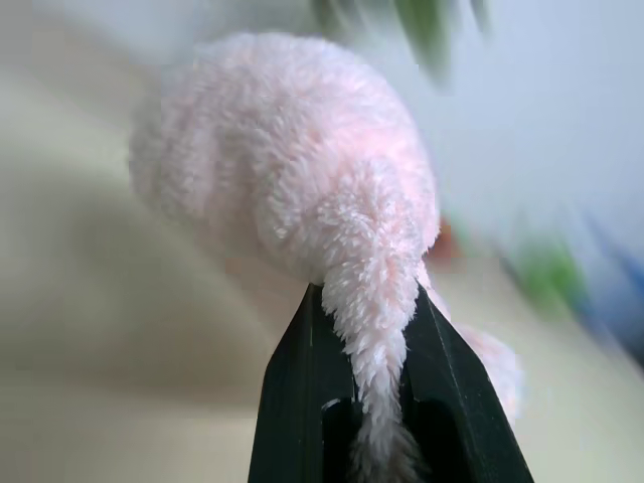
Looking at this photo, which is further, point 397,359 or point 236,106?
point 236,106

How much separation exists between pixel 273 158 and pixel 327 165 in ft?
0.04

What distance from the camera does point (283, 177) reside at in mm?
84

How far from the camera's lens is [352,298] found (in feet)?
0.21

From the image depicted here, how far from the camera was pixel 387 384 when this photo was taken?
0.06m

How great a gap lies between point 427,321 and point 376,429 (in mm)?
19

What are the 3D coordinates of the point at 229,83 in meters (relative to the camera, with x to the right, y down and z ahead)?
(-0.024, -0.041, 0.102)

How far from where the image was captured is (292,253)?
3.06 inches

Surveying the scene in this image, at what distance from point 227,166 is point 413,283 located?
0.174 ft

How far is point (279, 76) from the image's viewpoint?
3.88 inches

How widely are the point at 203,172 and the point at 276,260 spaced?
3.4 centimetres

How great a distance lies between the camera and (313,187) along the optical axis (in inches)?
3.16

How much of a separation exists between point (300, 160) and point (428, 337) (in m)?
0.04

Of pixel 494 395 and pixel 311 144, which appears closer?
pixel 494 395

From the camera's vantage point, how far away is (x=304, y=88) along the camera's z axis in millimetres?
96

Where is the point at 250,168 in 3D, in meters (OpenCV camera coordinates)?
(-0.016, -0.017, 0.091)

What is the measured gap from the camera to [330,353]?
63 mm

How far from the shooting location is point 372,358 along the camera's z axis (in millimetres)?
61

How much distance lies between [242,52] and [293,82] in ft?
0.07

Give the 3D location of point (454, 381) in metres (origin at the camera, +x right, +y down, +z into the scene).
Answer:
(0.020, 0.021, 0.059)
